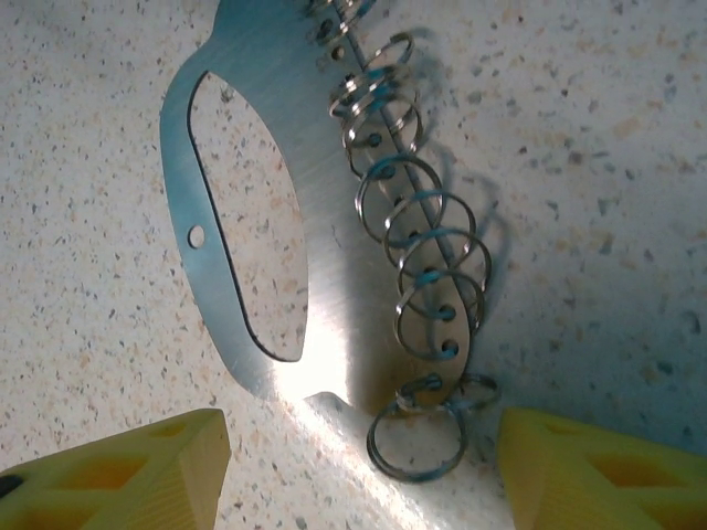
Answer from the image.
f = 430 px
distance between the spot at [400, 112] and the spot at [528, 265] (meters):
0.053
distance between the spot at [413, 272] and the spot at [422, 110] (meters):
0.043
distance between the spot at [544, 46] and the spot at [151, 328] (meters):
0.149
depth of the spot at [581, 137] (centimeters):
9.8
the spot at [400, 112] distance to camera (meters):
0.117
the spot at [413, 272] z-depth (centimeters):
11.1
